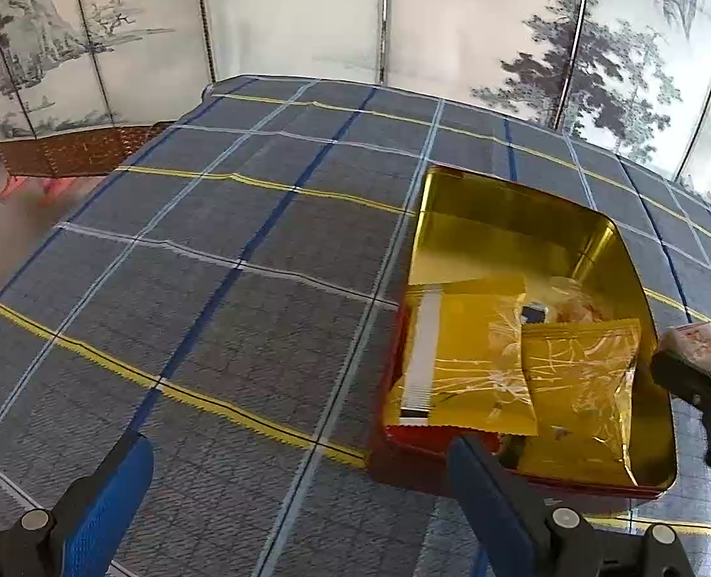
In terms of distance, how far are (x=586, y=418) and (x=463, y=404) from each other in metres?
0.065

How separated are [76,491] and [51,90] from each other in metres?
1.696

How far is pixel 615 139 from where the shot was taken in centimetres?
88.0

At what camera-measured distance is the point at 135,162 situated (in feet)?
1.275

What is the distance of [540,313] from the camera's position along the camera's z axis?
9.07 inches

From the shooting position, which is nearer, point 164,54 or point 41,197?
point 164,54

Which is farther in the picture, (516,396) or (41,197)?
(41,197)

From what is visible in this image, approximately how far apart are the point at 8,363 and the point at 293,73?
1.036 m

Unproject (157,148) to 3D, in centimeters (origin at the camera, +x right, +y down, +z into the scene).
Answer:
(-23.0, -17.5, 41.1)

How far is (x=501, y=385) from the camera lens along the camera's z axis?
159 millimetres

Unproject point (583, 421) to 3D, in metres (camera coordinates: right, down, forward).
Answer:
(0.109, 0.058, 0.156)

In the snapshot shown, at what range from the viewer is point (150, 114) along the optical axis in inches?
44.96

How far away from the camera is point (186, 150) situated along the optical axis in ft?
1.326

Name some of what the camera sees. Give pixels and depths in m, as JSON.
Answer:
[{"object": "blue-grey plaid tablecloth", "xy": [204, 302], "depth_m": 0.254}, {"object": "crinkled yellow-gold packet", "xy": [582, 379], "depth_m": 0.170}, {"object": "white strip", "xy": [423, 349], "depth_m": 0.182}]

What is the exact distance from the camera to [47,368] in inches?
8.04

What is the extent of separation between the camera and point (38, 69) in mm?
981

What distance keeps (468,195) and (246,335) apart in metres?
0.208

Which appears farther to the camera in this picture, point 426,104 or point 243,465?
point 426,104
